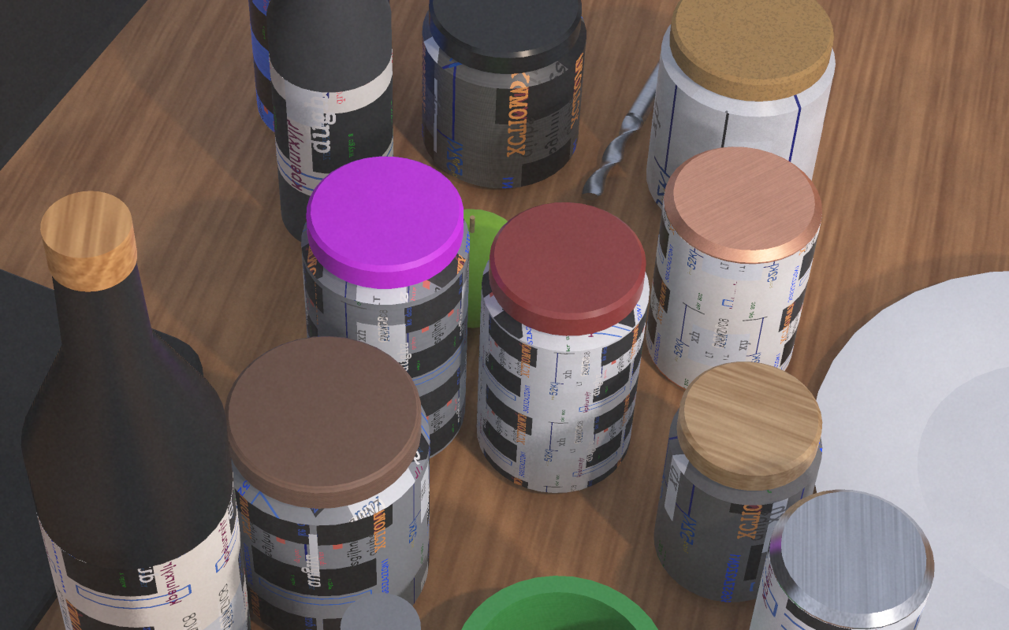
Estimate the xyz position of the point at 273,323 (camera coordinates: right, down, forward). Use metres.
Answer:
(-0.117, 0.004, 1.052)

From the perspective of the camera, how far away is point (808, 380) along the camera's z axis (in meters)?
1.039

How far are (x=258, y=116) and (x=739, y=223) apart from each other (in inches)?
12.45

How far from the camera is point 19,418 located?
3.267 ft

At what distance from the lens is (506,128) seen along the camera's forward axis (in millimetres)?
1074

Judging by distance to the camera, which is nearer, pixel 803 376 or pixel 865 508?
pixel 865 508

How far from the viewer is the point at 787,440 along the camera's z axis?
34.84 inches

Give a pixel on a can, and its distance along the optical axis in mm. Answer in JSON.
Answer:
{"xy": [731, 262], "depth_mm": 947}

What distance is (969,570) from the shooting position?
3.159 ft

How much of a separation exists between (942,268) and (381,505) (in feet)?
1.239

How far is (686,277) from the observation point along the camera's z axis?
970mm

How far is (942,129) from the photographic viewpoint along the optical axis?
1156 millimetres

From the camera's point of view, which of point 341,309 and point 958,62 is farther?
point 958,62

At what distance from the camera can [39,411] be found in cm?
75.3

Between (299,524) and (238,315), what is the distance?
0.223m

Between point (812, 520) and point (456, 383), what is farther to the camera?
point (456, 383)

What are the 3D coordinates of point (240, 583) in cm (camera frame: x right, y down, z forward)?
(-10.7, 11.0, 84.6)

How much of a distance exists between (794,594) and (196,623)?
237mm
